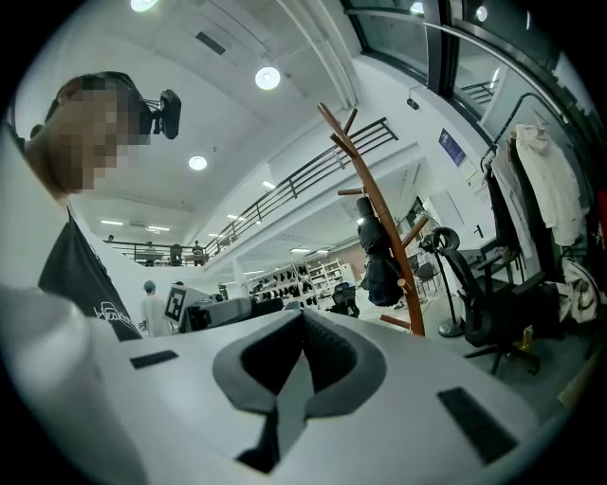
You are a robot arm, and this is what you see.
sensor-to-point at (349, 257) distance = 6.49m
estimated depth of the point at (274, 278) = 3.99m
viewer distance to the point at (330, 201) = 2.70m
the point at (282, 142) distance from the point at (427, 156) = 3.51m
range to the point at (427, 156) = 1.72m
